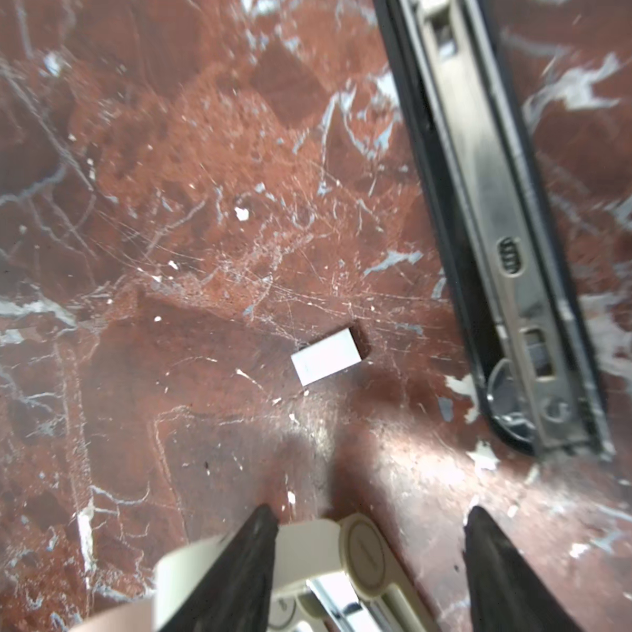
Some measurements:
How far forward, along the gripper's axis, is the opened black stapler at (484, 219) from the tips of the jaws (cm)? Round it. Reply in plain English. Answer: 3 centimeters from the fingertips.
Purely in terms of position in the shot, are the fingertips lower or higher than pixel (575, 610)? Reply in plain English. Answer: The fingertips are higher in the shot.
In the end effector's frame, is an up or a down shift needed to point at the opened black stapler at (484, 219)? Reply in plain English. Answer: Move up.
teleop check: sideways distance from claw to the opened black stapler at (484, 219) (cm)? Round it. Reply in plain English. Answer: Just about 3 centimeters to the right.
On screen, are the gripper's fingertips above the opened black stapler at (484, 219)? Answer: No.
